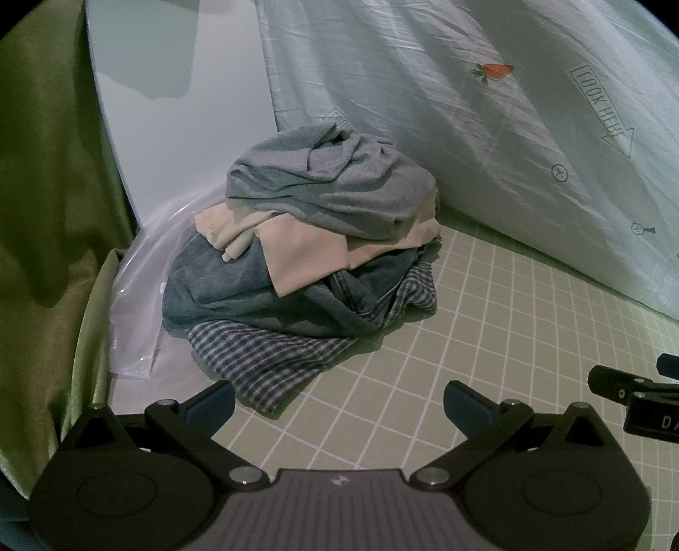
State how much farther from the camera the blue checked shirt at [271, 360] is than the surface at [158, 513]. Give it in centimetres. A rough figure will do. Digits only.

27

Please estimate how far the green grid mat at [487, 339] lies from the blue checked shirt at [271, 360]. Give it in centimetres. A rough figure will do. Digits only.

25

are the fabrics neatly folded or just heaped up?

They're heaped up in a loose, crumpled pile.

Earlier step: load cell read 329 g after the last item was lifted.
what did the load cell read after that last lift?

329 g

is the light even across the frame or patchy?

It's patchy, with darker shadowed areas and brighter ones, especially on the hanging sheet at the back.

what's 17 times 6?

17 times 6 is 102.

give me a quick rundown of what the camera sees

A heap of grey, peach, blue-grey and checked cloth sits on a tiled-looking surface with pale grid lines. A pale printed sheet hangs behind it and a green curtain-like fabric is on the left. Black gripper parts fill the bottom of the view.

